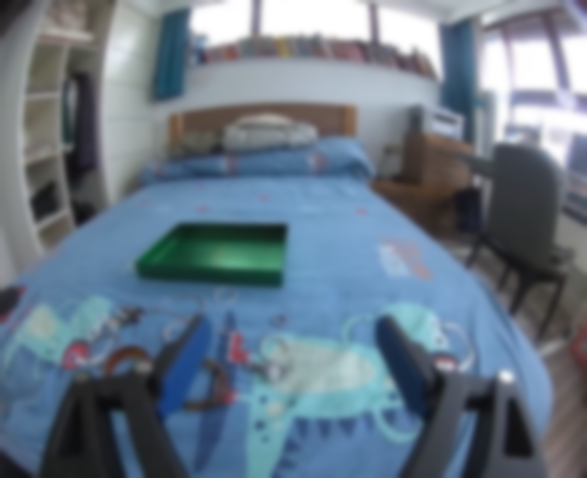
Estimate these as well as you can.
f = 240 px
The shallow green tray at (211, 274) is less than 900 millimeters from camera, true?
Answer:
Yes
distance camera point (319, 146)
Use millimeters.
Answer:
1488 millimeters
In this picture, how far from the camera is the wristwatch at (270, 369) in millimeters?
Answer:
261 millimeters
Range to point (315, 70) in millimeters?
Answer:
1611 millimeters
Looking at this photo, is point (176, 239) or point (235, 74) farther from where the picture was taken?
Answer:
Point (235, 74)
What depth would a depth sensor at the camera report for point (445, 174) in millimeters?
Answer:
1553 millimeters
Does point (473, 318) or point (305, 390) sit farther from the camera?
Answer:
Point (473, 318)
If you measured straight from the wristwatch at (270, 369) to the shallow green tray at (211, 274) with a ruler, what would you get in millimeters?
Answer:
207 millimeters
